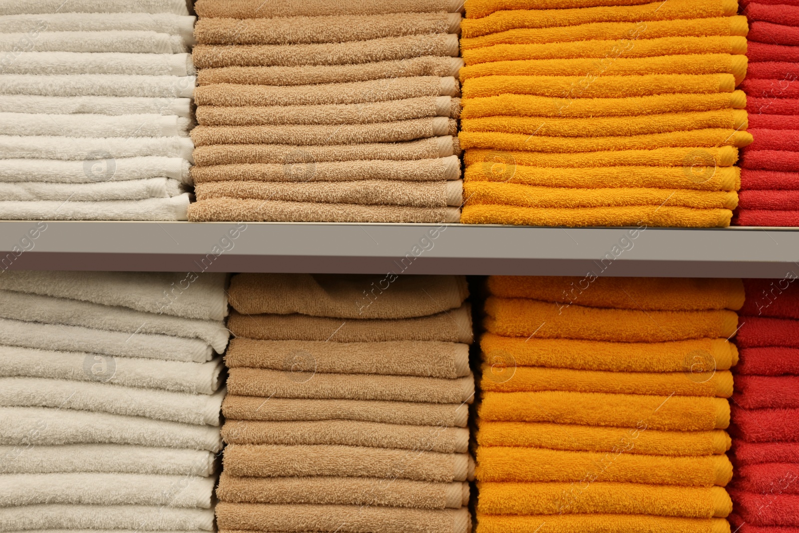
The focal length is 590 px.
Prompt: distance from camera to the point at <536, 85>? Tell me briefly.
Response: 540 mm from the camera.

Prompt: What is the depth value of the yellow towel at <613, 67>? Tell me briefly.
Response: About 540 mm.

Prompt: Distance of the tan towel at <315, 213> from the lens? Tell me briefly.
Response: It's roughly 546 mm from the lens.

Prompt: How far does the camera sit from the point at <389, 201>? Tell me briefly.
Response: The camera is 543 mm from the point at <389, 201>.

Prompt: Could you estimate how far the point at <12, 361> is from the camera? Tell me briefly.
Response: Estimated at 584 mm.

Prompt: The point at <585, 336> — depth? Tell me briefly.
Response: The point at <585, 336> sits about 591 mm away.

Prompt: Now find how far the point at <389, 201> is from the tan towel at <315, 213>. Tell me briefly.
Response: It's about 69 mm.

